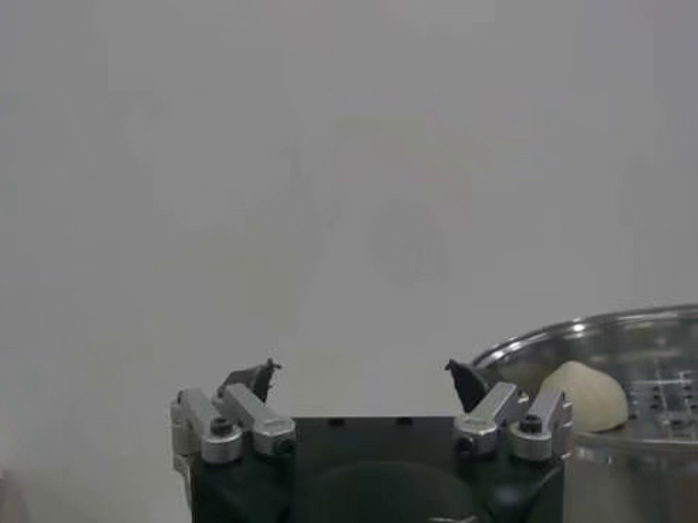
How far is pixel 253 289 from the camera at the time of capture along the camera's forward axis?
0.672 m

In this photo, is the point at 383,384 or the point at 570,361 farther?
the point at 383,384

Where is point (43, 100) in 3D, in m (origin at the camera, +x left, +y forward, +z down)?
(0.412, 0.616, -0.217)

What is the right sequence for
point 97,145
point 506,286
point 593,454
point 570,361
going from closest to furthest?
point 593,454 → point 570,361 → point 97,145 → point 506,286

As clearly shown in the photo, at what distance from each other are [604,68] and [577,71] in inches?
1.66

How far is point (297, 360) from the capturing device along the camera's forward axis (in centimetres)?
68.9

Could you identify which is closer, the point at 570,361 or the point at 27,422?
the point at 570,361

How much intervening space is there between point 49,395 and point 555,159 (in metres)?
0.815

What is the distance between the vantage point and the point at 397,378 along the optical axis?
70.6 cm

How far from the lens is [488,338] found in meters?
0.713

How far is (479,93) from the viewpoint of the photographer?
2.222 ft

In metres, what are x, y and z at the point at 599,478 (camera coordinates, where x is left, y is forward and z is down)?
(-0.139, 0.260, 0.120)

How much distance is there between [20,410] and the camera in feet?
2.151

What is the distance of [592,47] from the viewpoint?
0.690 meters

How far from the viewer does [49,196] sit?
62.9 cm

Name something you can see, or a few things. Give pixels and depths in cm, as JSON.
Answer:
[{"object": "steamer", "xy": [677, 334], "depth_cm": 44.9}]

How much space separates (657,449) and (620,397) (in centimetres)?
20.6

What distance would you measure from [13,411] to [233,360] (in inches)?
12.75
